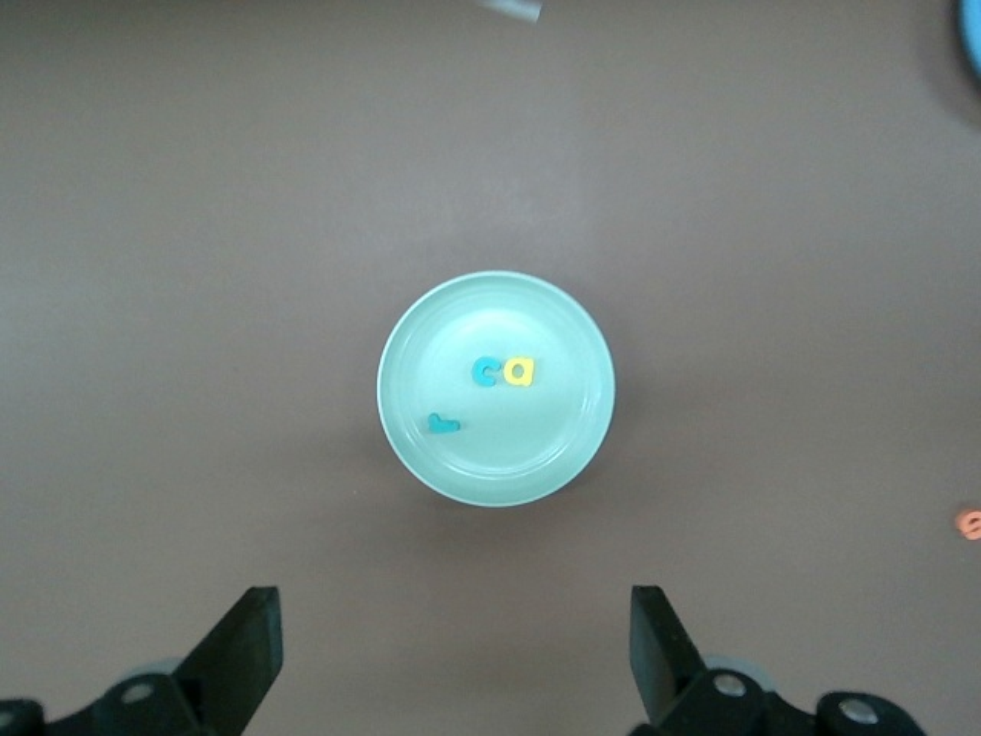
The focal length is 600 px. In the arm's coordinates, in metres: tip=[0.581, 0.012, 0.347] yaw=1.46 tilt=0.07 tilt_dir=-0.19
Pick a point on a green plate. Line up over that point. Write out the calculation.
Green plate: pixel (498, 384)
Spot straight below the gripper: (485, 384)
Error right in the picture ~ 0.011 m
Error up in the picture ~ 0.000 m
Picture right, in the arm's axes = (cos(yaw), sin(yaw)) = (cos(1.46), sin(1.46)) = (0.111, 0.994)
Picture up, in the arm's axes = (-sin(yaw), cos(yaw)) = (-0.994, 0.111)
Move = error right * picture right + error up * picture up = 0.011 * (0.111, 0.994) + 0.000 * (-0.994, 0.111) = (0.001, 0.011) m
Target = tip + move = (0.581, 0.012) + (0.001, 0.011) = (0.582, 0.023) m
Distance to move = sqrt(0.001**2 + 0.011**2) = 0.011 m
Lined up to begin with (within 0.02 m)? 0.011 < 0.02, so yes
